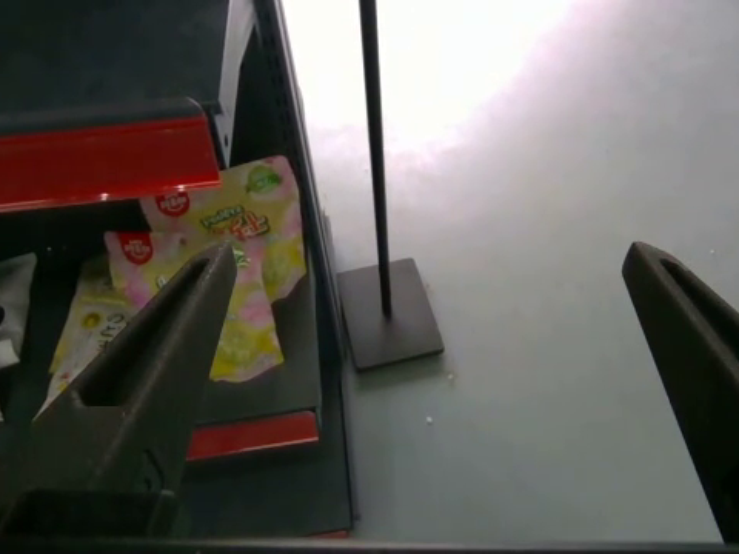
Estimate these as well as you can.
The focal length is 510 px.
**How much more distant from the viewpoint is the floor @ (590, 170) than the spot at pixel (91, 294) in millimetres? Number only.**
713

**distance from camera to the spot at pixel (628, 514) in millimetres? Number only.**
932

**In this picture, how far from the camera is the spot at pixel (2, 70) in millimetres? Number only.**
304

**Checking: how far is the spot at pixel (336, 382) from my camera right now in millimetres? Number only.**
989

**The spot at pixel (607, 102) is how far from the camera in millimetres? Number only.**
1550

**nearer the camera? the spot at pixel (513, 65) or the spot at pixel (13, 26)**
spot at pixel (13, 26)

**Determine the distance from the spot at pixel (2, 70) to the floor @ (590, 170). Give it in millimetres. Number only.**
1394

